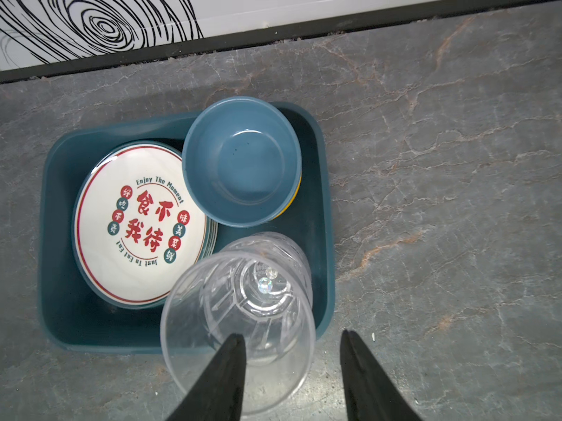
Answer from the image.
closer to camera (the surface at (464, 406) vs the surface at (75, 26)): the surface at (464, 406)
viewer distance to the dark teal plastic bin at (53, 219): 31.4 centimeters
the surface at (304, 244) camera depth: 30.8 centimeters
the surface at (56, 113) depth from viewpoint: 41.0 centimeters
